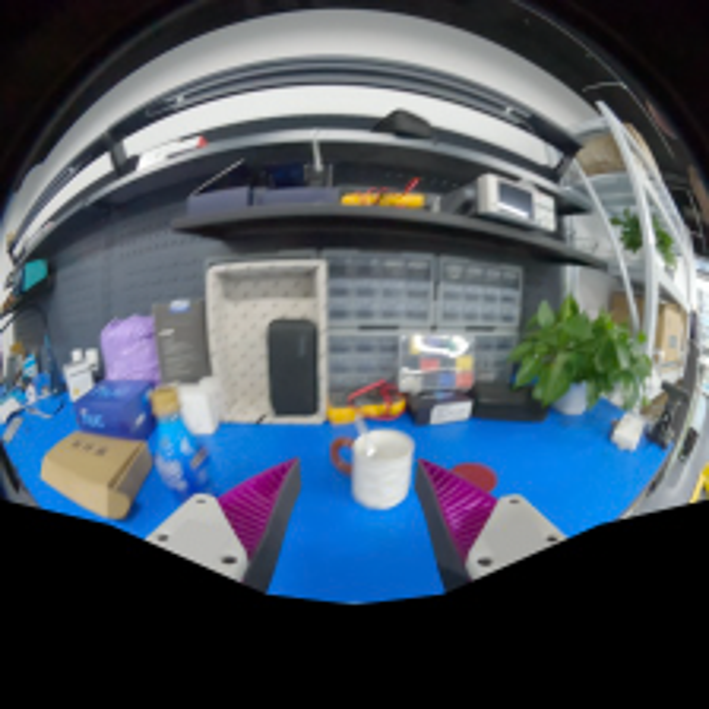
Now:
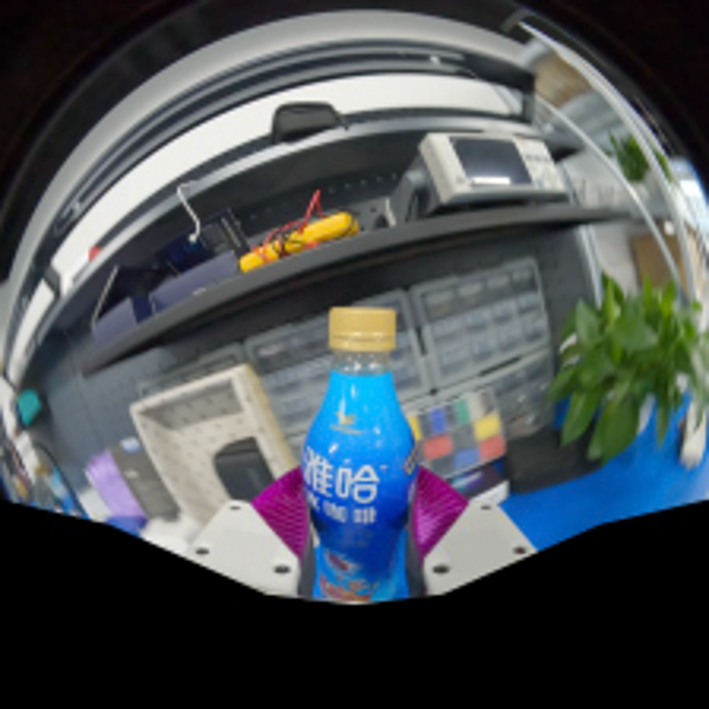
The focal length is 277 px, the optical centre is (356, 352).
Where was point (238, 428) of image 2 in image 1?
[291, 310]
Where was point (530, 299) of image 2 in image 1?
[511, 293]
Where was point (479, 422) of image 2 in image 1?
[460, 358]
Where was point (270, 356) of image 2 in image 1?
[335, 266]
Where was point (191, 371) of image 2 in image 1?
[271, 257]
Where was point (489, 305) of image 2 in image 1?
[483, 285]
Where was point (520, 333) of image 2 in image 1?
[498, 312]
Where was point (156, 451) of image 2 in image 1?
[215, 309]
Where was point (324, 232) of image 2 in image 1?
[407, 202]
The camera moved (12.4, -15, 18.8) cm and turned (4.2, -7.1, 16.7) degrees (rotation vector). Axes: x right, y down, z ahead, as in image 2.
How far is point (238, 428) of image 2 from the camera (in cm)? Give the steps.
In image 1: (291, 310)
Lens distortion: too large to triangulate
Depth by eye ≈ 44.7 cm
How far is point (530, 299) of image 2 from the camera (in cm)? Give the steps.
In image 1: (511, 293)
Lens distortion: too large to triangulate
Depth by eye ≈ 45.7 cm
